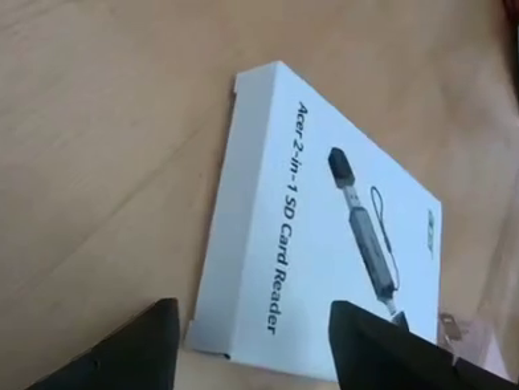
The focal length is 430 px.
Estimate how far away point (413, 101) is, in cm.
20.9
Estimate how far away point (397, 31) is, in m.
0.202
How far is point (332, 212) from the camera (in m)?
0.123
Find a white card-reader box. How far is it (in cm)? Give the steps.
Pixel: (323, 239)
Endpoints: (304, 375), (352, 123)
Span in the image = √((352 − 304)² + (375 − 123)²) = 257 px
Real span ≈ 7.8 cm
Distance from the camera = focal length × real span / span in the image = 430 × 7.8 / 257 = 13.1 cm
